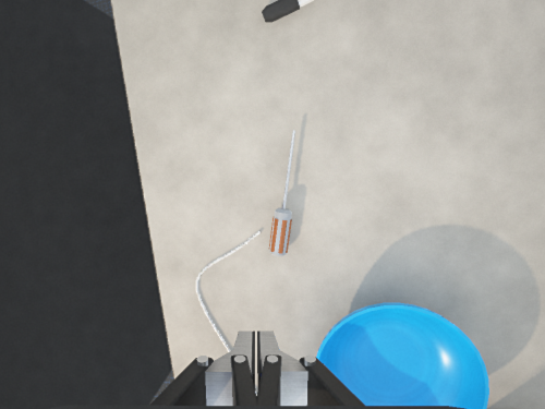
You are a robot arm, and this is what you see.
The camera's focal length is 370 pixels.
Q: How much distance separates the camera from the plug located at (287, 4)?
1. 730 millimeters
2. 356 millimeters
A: 2.
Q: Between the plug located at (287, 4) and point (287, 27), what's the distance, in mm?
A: 21 millimeters
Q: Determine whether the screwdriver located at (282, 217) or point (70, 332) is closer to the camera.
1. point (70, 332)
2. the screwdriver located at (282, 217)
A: 2.
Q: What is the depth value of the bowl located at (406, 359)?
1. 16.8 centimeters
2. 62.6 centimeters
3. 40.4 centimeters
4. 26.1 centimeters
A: 3.
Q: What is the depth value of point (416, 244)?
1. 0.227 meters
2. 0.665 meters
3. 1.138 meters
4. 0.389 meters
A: 4.
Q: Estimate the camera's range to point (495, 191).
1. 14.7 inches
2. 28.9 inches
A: 1.
